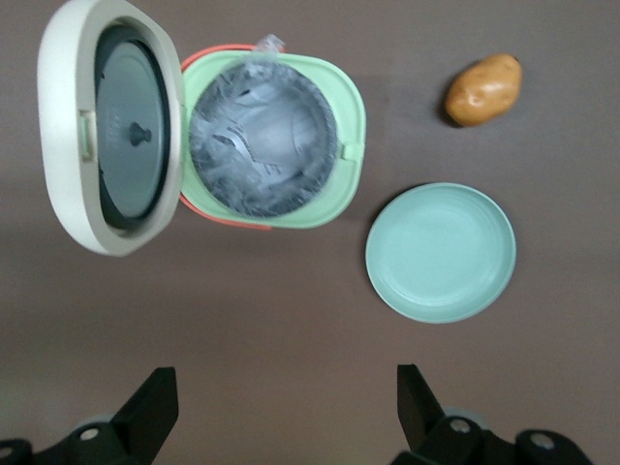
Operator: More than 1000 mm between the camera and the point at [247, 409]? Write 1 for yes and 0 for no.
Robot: 0
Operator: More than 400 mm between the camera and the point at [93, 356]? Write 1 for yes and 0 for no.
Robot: 1
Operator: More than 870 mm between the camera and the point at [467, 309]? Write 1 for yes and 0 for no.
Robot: 0
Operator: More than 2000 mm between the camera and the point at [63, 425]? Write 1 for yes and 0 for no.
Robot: 0
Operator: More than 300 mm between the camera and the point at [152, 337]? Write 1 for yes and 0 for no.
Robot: 1
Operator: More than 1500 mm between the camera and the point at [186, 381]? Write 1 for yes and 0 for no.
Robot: 0
